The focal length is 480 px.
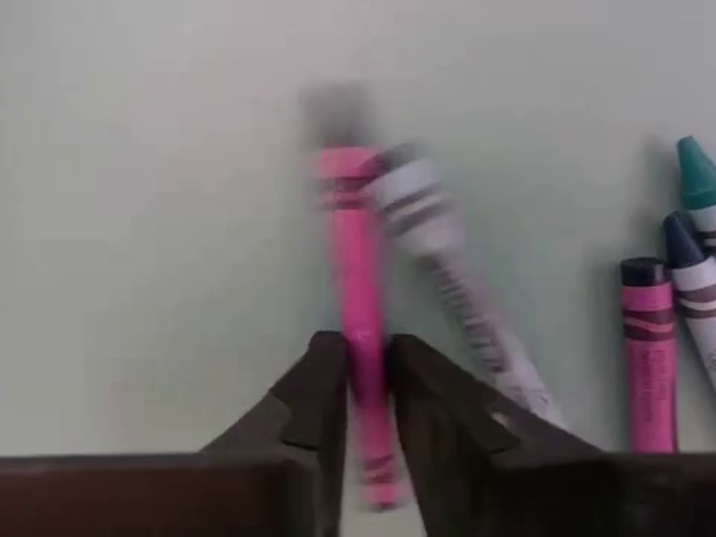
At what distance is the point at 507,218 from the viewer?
0.308ft

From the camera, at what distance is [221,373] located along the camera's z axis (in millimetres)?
98

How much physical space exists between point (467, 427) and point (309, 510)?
0.092 ft

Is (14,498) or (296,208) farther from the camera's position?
(296,208)

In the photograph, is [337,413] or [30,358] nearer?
[337,413]

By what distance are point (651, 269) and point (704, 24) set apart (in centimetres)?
4.4

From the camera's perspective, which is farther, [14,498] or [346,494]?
[346,494]

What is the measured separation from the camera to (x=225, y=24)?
0.089 m

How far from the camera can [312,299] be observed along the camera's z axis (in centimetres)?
9.6

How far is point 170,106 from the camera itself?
0.091 meters

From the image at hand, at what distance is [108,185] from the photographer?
0.092 m

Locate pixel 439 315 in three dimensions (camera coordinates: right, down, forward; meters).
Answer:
(0.016, 0.010, 0.100)

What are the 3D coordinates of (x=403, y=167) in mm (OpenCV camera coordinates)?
(9, -19, 94)

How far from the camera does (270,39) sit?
0.090 metres

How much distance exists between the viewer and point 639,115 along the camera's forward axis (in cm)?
9.0

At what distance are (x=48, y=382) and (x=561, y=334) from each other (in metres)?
0.106

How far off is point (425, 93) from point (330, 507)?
2.82 inches

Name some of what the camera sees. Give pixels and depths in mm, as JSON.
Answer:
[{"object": "slim paper-wrapped pink crayon", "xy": [355, 269], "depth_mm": 97}]
